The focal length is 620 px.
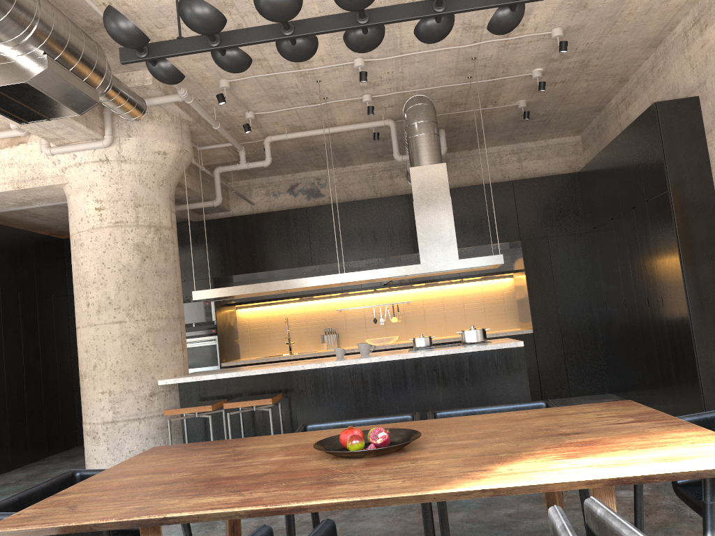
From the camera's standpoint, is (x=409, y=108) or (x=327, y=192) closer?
(x=409, y=108)

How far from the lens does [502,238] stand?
8.53 metres

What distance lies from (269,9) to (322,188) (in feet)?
24.6

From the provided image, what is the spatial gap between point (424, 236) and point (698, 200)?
2.52 metres

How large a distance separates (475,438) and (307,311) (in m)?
7.34

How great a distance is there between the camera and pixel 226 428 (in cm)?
597

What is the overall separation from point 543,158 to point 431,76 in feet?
12.1

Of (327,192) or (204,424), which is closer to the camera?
(204,424)

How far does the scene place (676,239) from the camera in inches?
223

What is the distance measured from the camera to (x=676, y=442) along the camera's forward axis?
206 centimetres

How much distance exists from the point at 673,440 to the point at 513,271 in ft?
23.4

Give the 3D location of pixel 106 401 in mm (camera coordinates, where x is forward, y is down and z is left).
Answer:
(5992, 1294, 2429)

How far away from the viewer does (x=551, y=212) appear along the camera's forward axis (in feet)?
27.9

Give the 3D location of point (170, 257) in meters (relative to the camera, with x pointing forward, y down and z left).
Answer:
(6.48, -0.11, 1.96)

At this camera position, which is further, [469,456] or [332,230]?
[332,230]

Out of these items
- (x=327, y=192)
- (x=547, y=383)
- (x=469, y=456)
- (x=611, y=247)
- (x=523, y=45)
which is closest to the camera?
(x=469, y=456)

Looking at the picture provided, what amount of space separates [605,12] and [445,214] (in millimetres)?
2298

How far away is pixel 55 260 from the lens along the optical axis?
8.87 meters

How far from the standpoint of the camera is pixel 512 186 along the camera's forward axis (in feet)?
28.1

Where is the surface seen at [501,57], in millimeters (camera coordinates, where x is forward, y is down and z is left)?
(6284, -2137, -1463)

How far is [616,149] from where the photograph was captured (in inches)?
272

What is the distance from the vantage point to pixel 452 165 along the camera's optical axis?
9709 mm

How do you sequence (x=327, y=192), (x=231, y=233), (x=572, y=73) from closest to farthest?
(x=572, y=73), (x=231, y=233), (x=327, y=192)
